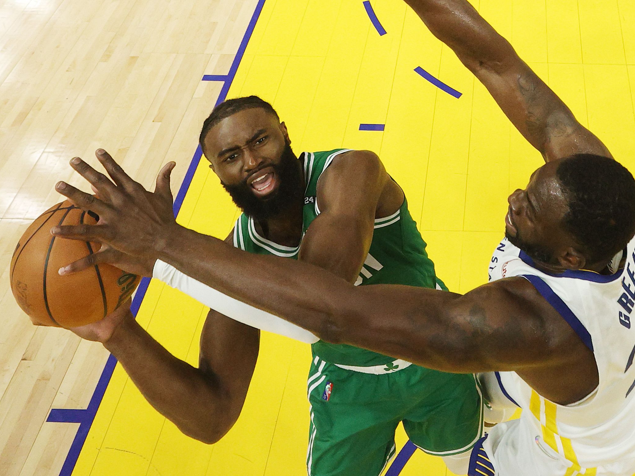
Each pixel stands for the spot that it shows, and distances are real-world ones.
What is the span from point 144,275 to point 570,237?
1.29 m

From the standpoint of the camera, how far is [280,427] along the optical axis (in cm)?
388

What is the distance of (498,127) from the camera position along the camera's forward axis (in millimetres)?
5360

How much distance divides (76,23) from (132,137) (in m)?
2.14

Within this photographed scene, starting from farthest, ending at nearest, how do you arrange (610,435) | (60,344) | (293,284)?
(60,344) > (610,435) > (293,284)

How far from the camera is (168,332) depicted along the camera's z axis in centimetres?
437

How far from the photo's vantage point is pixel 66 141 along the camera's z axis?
5819mm

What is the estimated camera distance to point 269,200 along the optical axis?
284cm

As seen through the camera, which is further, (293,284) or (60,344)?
(60,344)

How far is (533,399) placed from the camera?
2623mm

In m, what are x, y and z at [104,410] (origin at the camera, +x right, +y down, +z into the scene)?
(-1.21, 0.99, 4.04)

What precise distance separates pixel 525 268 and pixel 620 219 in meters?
0.37

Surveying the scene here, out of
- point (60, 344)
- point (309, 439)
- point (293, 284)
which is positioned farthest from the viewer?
point (60, 344)

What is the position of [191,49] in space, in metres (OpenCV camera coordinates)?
(-1.18, -1.76, 6.60)

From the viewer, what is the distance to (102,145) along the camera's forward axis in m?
5.71

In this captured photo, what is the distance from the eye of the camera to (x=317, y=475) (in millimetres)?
3053

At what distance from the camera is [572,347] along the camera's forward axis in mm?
2099

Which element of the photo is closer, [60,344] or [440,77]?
[60,344]

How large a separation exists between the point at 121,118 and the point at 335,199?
3.85 meters

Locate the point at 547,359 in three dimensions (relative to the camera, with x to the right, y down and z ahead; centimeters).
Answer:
(69, 36, 208)

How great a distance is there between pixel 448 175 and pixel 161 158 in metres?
2.21

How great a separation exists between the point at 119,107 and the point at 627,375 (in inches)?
194

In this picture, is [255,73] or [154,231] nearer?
[154,231]
